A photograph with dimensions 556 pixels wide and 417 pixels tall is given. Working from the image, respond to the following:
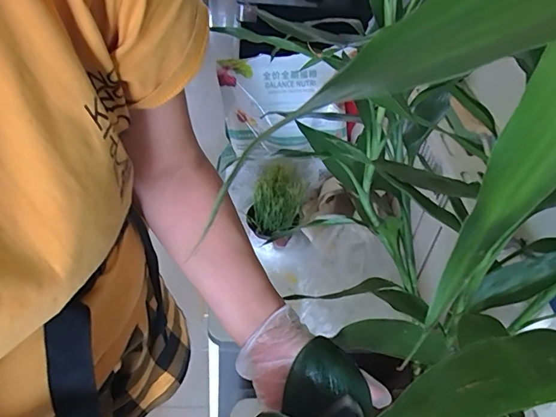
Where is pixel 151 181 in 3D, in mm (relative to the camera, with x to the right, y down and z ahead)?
(-114, -25, 397)

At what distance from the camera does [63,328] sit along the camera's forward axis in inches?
12.65

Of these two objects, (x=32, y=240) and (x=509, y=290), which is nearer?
(x=32, y=240)

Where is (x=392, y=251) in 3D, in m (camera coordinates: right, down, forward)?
(0.125, 0.047, 0.478)

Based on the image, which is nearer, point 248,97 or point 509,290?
point 509,290

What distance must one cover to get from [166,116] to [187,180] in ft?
0.27

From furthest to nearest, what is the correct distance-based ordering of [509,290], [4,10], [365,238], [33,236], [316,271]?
[316,271], [365,238], [509,290], [33,236], [4,10]

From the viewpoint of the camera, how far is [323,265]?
0.73m

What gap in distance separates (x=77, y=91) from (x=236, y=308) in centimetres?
25.8

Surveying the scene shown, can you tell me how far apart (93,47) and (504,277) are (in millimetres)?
378

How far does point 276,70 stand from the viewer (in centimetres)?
65.0

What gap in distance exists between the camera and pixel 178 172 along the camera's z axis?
0.41 metres

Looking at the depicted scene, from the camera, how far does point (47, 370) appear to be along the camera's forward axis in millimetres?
329

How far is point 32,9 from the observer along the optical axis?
0.681ft

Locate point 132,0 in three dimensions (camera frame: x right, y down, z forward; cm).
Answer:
(-8.3, -11.8, 25.0)

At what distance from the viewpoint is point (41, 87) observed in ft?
0.74

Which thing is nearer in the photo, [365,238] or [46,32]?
[46,32]

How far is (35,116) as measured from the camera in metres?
0.23

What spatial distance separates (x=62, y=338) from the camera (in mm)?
323

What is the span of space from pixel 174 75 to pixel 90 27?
80 mm

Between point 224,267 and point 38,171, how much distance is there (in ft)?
0.73

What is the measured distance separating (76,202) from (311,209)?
0.55 meters

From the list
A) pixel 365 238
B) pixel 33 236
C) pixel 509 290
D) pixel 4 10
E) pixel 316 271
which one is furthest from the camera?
pixel 316 271
